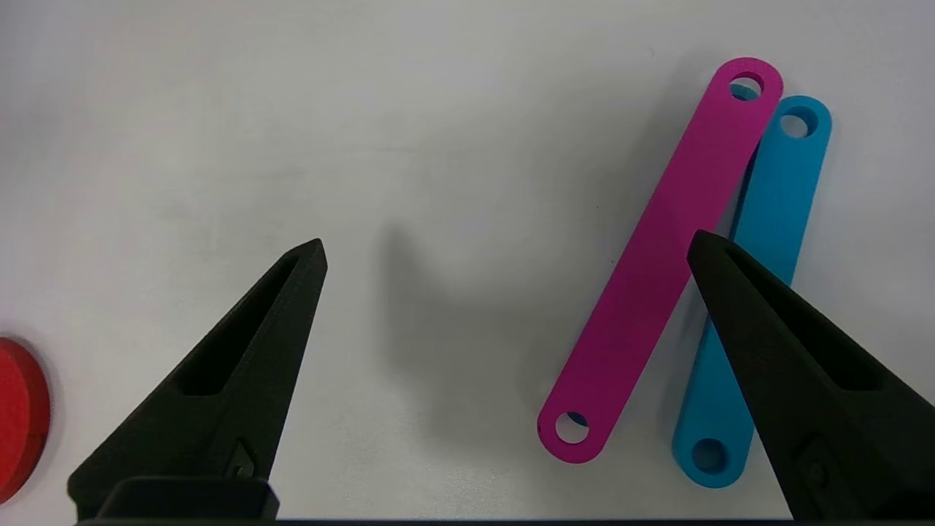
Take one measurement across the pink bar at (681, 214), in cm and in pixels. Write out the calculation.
Physical size: about 13.0 cm
Endpoints: (557, 456), (762, 60)
Apparent size = sqrt((762 - 557)^2 + (456 - 60)^2) = 446 px
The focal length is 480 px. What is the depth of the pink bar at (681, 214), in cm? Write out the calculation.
Distance = focal length * physical size / apparent size = 480 * 13.0 / 446 = 14.0 cm
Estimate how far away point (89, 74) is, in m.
0.206
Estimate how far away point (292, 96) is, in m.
0.184
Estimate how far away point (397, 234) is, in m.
0.167
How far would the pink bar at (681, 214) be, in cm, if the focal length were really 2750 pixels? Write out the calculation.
Distance = focal length * physical size / apparent size = 2750 * 13.0 / 446 = 80.2 cm
